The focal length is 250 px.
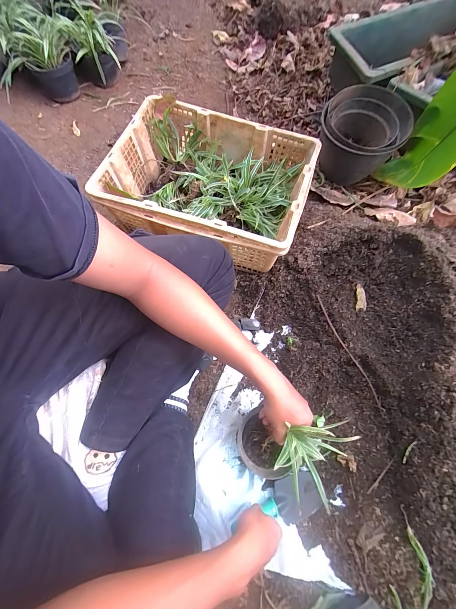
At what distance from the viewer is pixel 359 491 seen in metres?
0.52

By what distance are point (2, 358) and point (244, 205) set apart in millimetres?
594

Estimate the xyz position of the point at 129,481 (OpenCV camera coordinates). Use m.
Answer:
(-0.153, 0.276, 0.390)

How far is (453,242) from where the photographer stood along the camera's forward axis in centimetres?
68.4

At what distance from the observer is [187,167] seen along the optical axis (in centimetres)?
70.2

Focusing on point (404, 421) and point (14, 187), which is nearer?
point (14, 187)

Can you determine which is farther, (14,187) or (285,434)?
(285,434)

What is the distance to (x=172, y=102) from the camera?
641mm

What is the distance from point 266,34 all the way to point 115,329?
125.8cm

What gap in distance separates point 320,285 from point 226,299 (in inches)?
10.60

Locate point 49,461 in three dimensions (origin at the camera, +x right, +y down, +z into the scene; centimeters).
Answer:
(-27.9, 24.5, 39.1)

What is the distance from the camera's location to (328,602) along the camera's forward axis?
44.9 centimetres

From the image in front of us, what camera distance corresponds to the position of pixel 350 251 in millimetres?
619

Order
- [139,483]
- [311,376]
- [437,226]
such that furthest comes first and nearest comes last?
[437,226] → [311,376] → [139,483]

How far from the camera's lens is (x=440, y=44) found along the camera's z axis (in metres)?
0.68

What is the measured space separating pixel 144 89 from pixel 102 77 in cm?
13.9

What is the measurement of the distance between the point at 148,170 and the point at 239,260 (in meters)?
0.38

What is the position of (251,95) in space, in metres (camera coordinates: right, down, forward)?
(0.087, -0.769, 0.922)

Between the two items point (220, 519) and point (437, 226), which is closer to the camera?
point (220, 519)

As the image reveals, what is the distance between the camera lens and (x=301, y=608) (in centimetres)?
44.9

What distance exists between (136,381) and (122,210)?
37.6cm

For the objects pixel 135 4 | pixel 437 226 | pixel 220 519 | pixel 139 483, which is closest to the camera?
pixel 139 483

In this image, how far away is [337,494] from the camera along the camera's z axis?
53.0 cm
